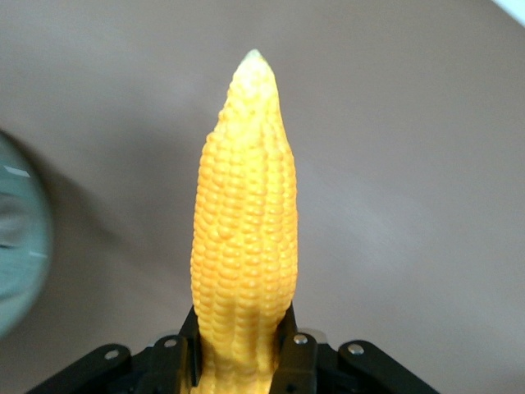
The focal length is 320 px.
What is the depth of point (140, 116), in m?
0.316
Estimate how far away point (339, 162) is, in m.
0.332
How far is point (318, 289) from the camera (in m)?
0.342
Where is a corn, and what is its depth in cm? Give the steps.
Location: (244, 223)
Edges: (194, 222), (297, 222)
Apparent size = 297 - 194 = 103 px
Actual size ≈ 4.1 cm
Depth = focal length × actual size / apparent size = 320 × 4.1 / 103 = 12.7 cm
